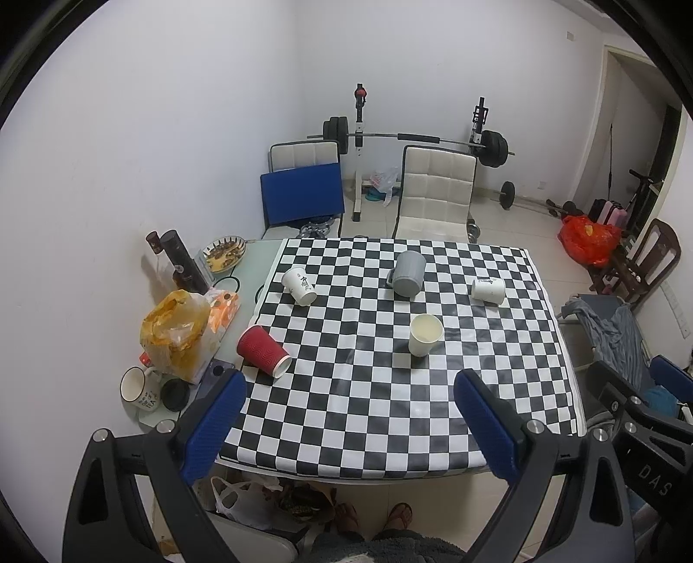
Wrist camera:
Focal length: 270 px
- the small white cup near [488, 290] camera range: 65 cm
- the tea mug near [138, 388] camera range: 46 cm
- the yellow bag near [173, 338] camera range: 40 cm
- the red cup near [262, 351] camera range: 54 cm
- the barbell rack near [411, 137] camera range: 182 cm
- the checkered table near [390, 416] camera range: 51 cm
